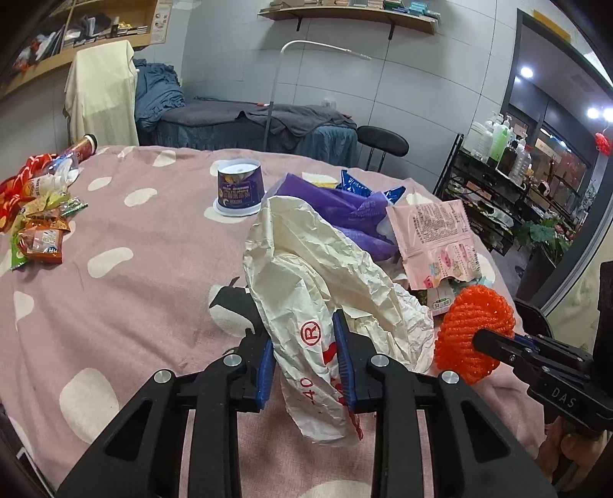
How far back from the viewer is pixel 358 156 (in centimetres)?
132.7

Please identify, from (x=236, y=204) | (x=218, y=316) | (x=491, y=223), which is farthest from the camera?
(x=491, y=223)

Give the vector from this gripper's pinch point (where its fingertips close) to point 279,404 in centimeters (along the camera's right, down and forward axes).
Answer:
(-1.8, 6.2, 0.2)

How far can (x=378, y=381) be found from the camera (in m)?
0.07

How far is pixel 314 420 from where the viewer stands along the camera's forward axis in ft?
0.30

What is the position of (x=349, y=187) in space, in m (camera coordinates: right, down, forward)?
(0.056, -0.092, 0.301)

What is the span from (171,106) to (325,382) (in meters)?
1.93

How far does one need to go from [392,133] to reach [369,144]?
162 millimetres

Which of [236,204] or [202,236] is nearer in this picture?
[202,236]

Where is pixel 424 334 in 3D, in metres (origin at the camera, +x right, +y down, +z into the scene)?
(0.081, 0.053, 0.143)

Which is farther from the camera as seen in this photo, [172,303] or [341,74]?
[341,74]

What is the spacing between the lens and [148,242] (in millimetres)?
255

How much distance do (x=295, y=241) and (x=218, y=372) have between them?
0.236 feet

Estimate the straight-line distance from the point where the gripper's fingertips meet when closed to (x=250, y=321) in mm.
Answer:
67

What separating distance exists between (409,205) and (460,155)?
756 mm

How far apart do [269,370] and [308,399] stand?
1.07 inches

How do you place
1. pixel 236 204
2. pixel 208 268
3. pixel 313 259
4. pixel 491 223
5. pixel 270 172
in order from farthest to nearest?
1. pixel 491 223
2. pixel 270 172
3. pixel 236 204
4. pixel 208 268
5. pixel 313 259

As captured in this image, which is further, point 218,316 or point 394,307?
point 218,316

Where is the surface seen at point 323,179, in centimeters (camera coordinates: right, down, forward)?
(2.9, -14.5, 42.1)

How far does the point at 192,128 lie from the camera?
107.5 cm

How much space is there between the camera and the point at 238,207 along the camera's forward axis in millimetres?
320

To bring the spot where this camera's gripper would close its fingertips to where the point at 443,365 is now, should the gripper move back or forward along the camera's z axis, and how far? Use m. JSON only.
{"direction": "forward", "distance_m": 0.024}

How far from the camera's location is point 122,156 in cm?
48.1

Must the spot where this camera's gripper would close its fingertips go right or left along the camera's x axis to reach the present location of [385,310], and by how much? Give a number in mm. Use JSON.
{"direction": "right", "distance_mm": 48}

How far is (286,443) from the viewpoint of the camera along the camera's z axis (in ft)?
0.37

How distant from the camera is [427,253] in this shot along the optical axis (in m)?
0.22

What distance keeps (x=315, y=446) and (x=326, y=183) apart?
38.8cm
